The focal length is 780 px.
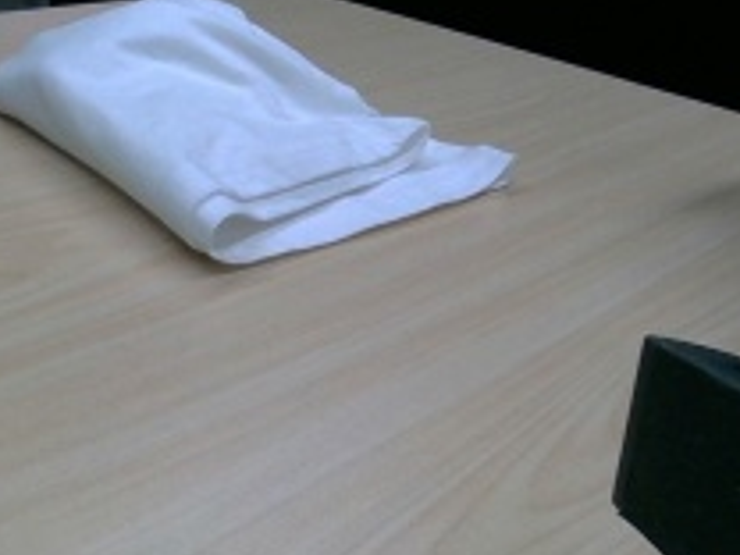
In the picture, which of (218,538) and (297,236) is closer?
(218,538)

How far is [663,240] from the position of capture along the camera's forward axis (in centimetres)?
34.6

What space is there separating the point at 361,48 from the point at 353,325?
1.180ft

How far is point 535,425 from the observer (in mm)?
226

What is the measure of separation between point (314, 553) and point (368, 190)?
7.68 inches

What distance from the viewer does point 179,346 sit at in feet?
0.760

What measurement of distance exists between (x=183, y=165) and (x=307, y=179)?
0.175ft

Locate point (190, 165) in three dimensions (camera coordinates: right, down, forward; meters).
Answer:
(-0.069, -0.043, 0.290)

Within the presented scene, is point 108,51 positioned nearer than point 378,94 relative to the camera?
Yes

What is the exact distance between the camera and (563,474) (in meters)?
0.210

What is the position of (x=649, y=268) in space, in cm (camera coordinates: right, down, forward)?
(10.4, -0.3, 32.0)

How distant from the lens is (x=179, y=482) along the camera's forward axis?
0.184m

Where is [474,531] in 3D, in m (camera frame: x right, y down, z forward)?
(0.024, 0.060, 0.187)

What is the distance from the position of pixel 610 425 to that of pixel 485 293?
7.0 cm

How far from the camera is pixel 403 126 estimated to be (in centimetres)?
37.1

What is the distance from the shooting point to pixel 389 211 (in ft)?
1.075

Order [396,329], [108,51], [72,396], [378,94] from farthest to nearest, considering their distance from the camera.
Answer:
[378,94], [108,51], [396,329], [72,396]

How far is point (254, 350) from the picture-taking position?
23.6 centimetres

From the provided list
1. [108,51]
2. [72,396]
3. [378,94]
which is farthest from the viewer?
[378,94]

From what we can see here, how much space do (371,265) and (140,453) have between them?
0.414 ft

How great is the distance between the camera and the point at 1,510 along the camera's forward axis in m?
0.166

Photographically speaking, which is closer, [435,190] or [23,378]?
[23,378]

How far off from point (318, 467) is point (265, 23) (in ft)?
1.573
